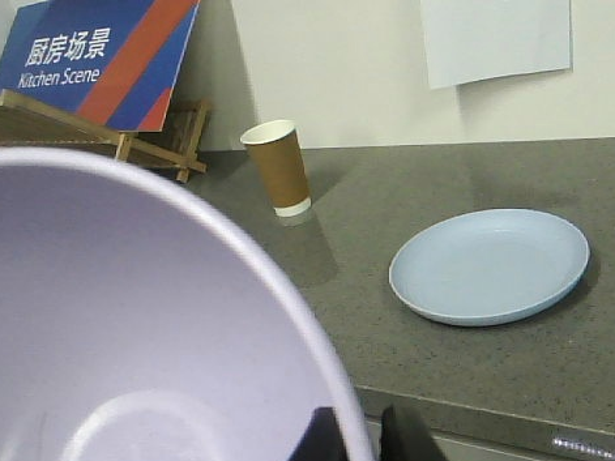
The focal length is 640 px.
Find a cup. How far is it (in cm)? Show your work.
Pixel: (270, 143)
Edges: (263, 123), (305, 209)
Size in the image = sqrt((305 - 263)**2 + (209 - 123)**2) = 96 px
True size ~ 15.1 cm
Distance from the camera = focal length * true size / size in the image = 640 * 15.1 / 96 = 100.7 cm
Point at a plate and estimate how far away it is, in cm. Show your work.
Pixel: (494, 267)
Edges: (391, 284), (589, 250)
Size in the image = sqrt((589 - 391)**2 + (284 - 250)**2) = 201 px
True size ~ 22.2 cm
Distance from the camera = focal length * true size / size in the image = 640 * 22.2 / 201 = 70.7 cm
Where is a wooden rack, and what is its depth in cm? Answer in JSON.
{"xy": [9, 118], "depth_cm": 106.6}
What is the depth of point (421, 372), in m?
0.649
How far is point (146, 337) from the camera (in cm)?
15.8
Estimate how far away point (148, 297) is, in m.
0.151
